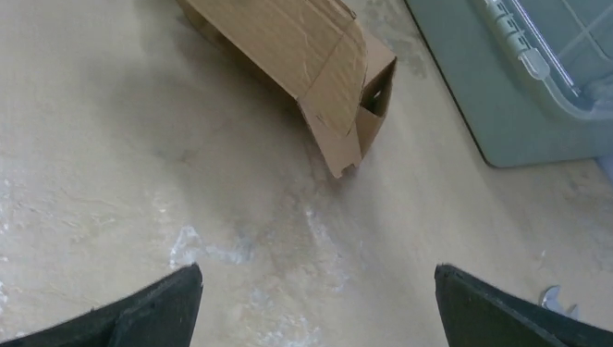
Tell which is farther away: pixel (x=567, y=174) or pixel (x=373, y=192).
Answer: That would be pixel (x=567, y=174).
So how far away from us is pixel (x=19, y=77) in this picture?
Answer: Around 32.4 centimetres.
Could you figure out which of pixel (x=326, y=88) and pixel (x=132, y=81) is farther away?
Answer: Pixel (x=132, y=81).
depth of pixel (x=178, y=113)
Answer: It's 34.3 centimetres away.
How far from the camera would you say pixel (x=547, y=56) is?
Answer: The camera is 31.2 centimetres from pixel (x=547, y=56).
Any idea how far pixel (x=567, y=174) is from pixel (x=132, y=81)?
Answer: Around 44.9 centimetres, point to point.
